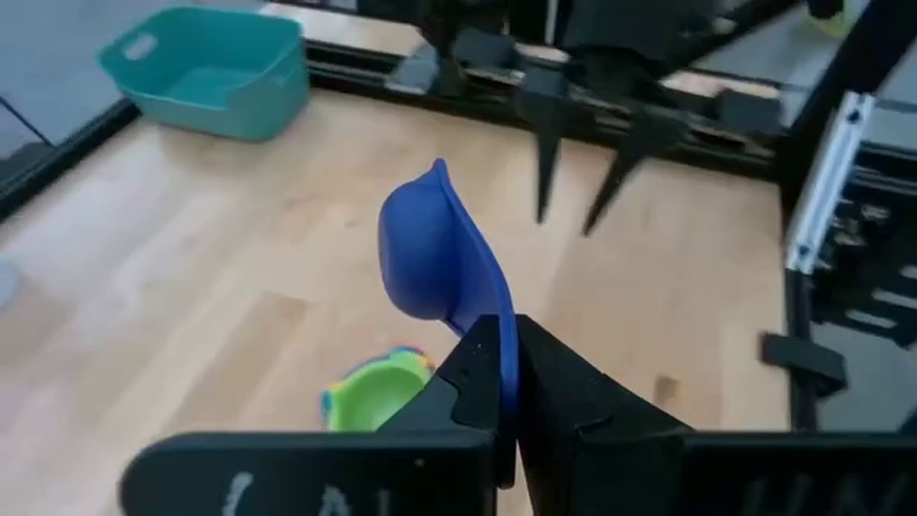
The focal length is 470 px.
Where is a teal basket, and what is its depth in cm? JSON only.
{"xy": [208, 65], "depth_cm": 59.8}
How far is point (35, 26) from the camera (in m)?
2.460
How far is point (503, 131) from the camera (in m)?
0.524
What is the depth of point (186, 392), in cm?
34.8
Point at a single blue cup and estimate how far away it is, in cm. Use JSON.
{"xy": [430, 258], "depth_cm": 13.2}
